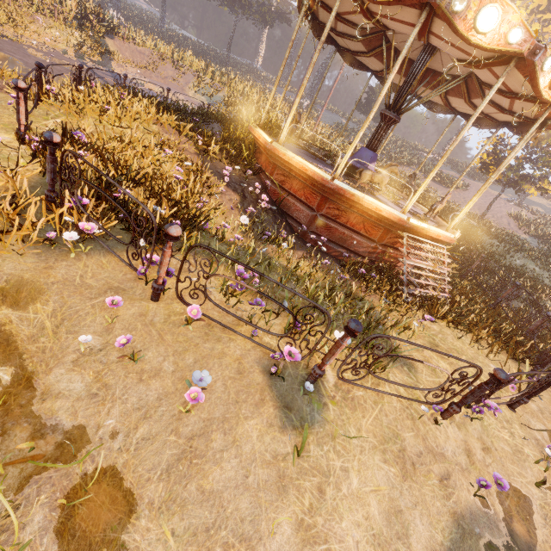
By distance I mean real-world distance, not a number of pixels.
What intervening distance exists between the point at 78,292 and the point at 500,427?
18.8 ft

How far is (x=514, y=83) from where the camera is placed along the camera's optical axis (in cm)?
614

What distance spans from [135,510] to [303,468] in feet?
4.29

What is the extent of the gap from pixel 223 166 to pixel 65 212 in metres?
5.07

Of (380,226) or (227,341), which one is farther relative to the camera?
(380,226)

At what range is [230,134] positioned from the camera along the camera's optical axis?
32.1 feet

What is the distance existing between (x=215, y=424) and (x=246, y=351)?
2.88 ft

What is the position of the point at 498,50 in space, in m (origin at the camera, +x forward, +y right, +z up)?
(4.96, 4.02, 4.05)

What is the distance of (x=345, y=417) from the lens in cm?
296

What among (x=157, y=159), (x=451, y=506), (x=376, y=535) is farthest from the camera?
(x=157, y=159)

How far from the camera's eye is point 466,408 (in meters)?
3.67

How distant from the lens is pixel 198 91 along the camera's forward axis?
20.6 m

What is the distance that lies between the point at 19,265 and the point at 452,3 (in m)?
7.48

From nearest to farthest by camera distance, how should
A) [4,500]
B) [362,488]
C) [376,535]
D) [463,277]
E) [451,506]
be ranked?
[4,500], [376,535], [362,488], [451,506], [463,277]

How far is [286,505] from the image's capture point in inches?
83.8

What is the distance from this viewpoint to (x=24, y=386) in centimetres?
201

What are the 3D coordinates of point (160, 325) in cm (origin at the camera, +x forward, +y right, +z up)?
(289, -121, -52)

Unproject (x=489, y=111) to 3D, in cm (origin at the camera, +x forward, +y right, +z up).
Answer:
(855, 664, 509)

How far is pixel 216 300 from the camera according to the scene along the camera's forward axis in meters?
3.56

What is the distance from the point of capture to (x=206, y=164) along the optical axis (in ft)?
22.0

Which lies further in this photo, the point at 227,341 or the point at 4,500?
the point at 227,341

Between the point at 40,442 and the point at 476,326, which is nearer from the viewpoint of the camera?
the point at 40,442

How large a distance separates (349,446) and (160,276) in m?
2.57
